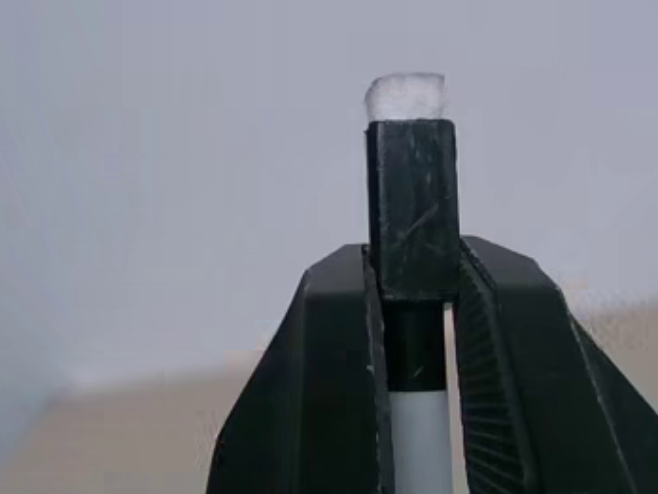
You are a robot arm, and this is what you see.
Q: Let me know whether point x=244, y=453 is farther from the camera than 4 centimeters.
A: Yep.
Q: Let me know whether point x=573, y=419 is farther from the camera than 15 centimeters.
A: Nope.
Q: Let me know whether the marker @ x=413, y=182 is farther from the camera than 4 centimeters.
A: Yep.
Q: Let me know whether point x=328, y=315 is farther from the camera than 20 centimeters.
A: Nope.
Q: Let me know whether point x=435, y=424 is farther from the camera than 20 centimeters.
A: Nope.
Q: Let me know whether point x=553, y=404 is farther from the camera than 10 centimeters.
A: Nope.
